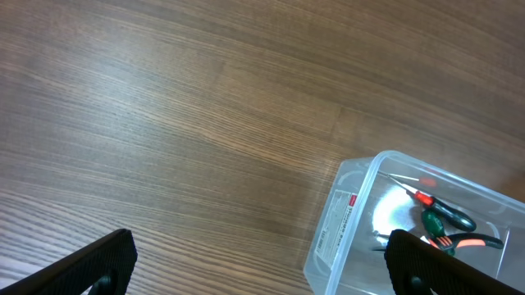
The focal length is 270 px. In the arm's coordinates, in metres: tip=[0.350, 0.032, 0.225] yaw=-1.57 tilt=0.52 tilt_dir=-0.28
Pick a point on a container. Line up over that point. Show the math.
Container: pixel (334, 271)
Where the gripper would land: (231, 183)
Offset right in the picture ≈ 0.092 m
Offset up in the picture ≈ -0.074 m
Picture right, in the arm's axes = (cos(yaw), sin(yaw)) = (cos(-1.57), sin(-1.57)) = (0.001, -1.000)
Picture up, in the arm's axes = (-sin(yaw), cos(yaw)) = (1.000, 0.001)
Move = offset right × picture right + offset up × picture up = 0.092 × (0.001, -1.000) + (-0.074) × (1.000, 0.001) = (-0.074, -0.092) m
Target = tip + move = (0.350, 0.032) + (-0.074, -0.092) = (0.276, -0.060) m
Distance to move = √((-0.074)² + (-0.092)²) = 0.118 m
Already lined up (within 0.02 m)? 0.118 ≥ 0.02, so no
